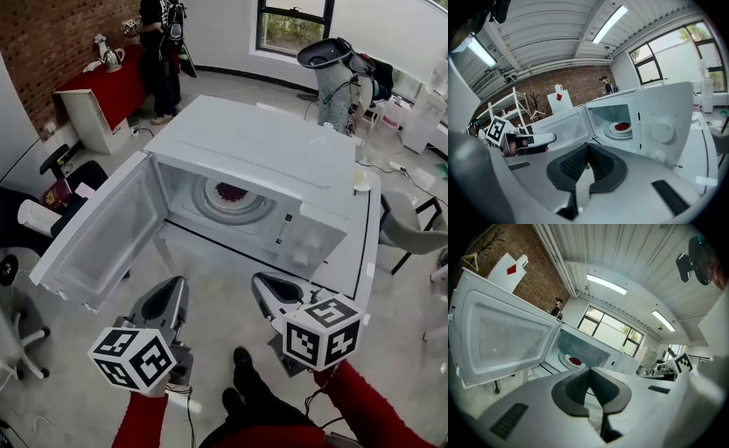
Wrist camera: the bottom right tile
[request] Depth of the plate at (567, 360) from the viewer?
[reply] 361 mm
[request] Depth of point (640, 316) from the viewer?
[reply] 2258 mm
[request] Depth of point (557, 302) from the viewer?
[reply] 1603 mm
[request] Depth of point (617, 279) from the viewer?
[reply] 1396 mm
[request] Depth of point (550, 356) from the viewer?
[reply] 327 mm
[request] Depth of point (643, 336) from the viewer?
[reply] 2803 mm
